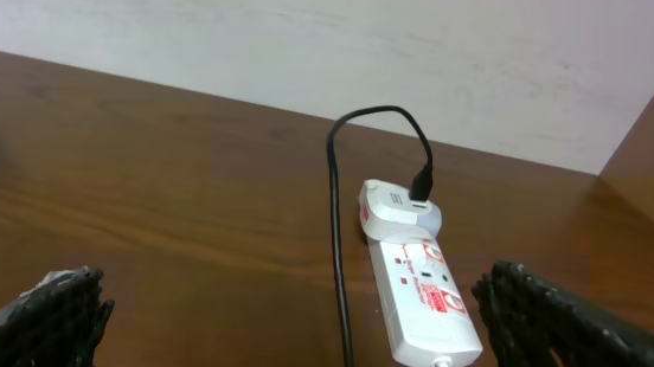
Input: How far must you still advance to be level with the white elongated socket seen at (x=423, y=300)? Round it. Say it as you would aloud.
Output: Fifteen centimetres.
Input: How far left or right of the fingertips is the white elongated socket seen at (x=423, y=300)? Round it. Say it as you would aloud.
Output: Eleven centimetres right.
